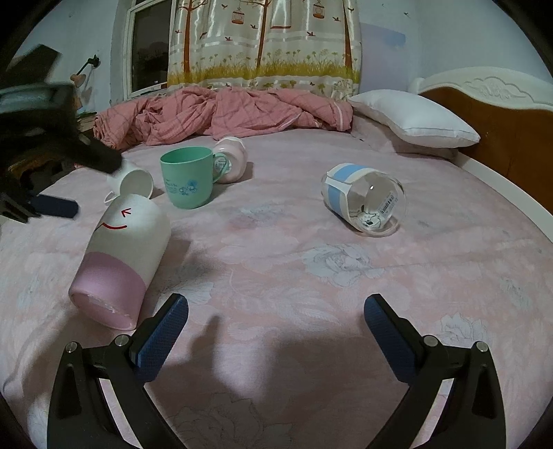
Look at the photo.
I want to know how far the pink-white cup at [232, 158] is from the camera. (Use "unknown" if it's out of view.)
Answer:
379 millimeters.
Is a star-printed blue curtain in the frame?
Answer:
No.
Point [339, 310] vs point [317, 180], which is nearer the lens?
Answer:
Point [339, 310].
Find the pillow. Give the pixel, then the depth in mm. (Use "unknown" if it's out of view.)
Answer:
[411, 119], 530 millimeters
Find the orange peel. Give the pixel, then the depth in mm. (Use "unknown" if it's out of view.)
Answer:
unknown
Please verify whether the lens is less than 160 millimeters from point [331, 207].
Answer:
No.
